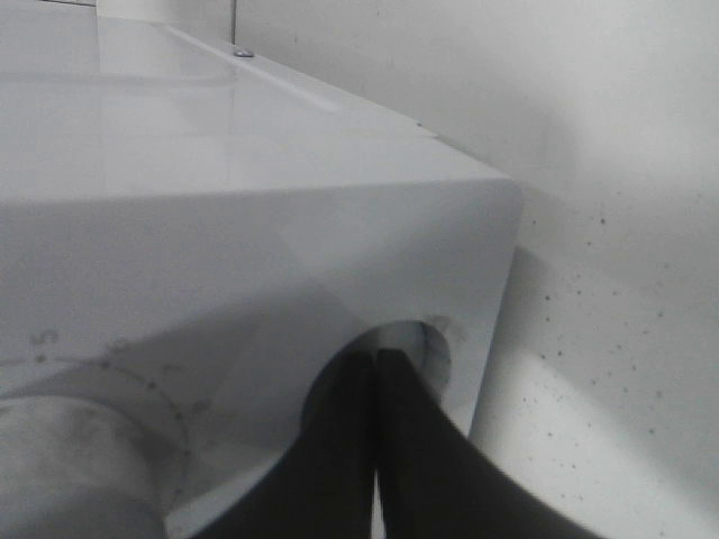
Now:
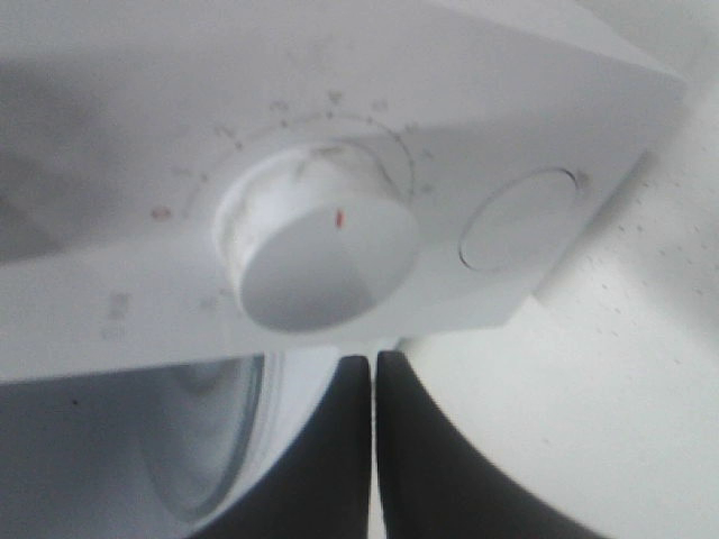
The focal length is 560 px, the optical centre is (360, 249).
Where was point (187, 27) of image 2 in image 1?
out of view
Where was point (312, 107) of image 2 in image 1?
out of view
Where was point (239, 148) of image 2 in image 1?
out of view
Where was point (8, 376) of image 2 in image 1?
out of view
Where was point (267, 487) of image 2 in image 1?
on the gripper
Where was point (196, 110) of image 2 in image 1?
out of view
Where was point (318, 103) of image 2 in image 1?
out of view
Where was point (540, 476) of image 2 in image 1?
out of view
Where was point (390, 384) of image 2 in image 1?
on the gripper
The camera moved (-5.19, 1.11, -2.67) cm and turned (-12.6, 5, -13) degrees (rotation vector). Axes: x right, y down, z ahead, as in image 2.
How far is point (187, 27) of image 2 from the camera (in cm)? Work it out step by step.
In image 1: out of view, so can't triangulate
Depth ~ 7.4 cm
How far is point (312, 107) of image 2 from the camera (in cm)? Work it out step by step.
In image 1: out of view, so can't triangulate
Depth ~ 9.0 cm
